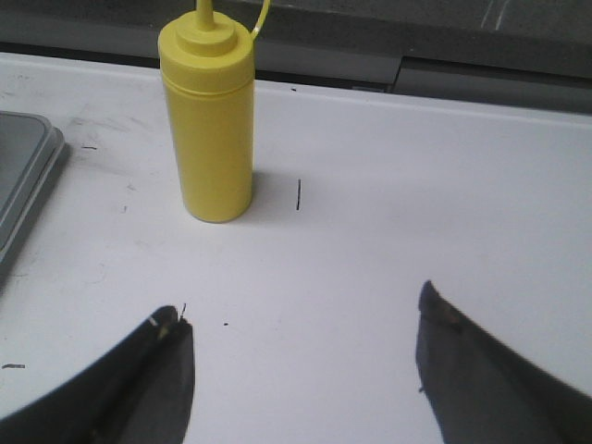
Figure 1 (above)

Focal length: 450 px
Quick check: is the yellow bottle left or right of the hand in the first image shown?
left
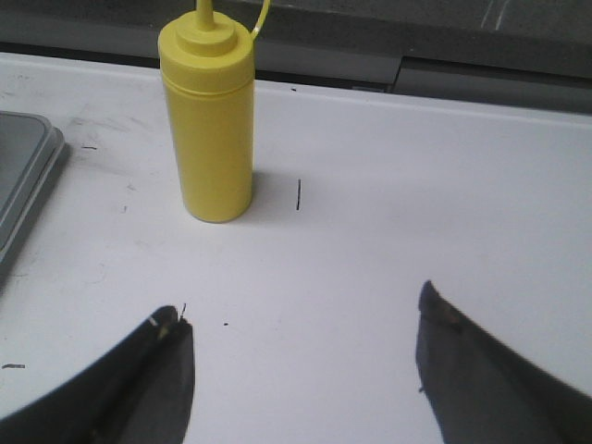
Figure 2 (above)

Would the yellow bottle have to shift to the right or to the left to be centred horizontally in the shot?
right
